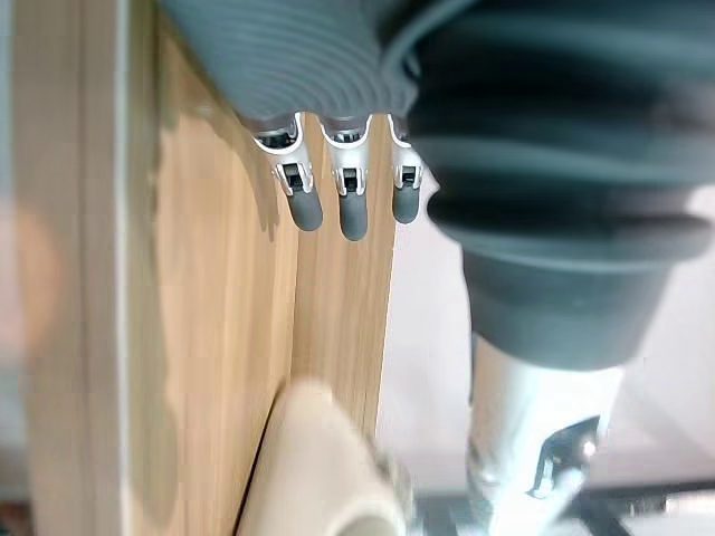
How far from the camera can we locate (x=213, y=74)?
0.06 meters

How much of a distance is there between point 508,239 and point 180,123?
0.201 ft

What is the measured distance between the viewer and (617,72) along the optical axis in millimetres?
41

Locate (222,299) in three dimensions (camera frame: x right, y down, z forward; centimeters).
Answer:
(-4.0, 0.6, 9.1)

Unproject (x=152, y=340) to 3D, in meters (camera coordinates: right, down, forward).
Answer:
(-0.039, 0.011, 0.060)

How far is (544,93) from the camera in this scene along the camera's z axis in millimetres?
46

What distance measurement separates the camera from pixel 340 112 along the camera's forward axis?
75 millimetres

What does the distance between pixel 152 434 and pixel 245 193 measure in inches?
2.72

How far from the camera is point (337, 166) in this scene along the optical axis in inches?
5.09

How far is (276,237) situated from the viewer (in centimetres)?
15.9

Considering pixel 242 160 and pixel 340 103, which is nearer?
pixel 340 103

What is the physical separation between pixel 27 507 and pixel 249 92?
3.49 inches

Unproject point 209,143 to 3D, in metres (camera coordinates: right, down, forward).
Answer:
(-0.035, -0.029, 0.073)

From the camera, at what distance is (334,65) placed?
6.1cm

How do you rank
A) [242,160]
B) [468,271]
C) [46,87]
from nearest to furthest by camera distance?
[46,87] < [468,271] < [242,160]

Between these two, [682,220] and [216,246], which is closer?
[682,220]

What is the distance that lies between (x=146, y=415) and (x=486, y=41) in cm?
8.1

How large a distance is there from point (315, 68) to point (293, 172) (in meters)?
0.06

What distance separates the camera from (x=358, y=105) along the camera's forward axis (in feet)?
0.24

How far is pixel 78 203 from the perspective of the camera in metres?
0.05

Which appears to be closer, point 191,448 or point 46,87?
point 46,87

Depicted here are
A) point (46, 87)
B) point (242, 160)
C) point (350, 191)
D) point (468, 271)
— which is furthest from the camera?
point (350, 191)

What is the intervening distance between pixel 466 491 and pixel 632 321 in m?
0.40
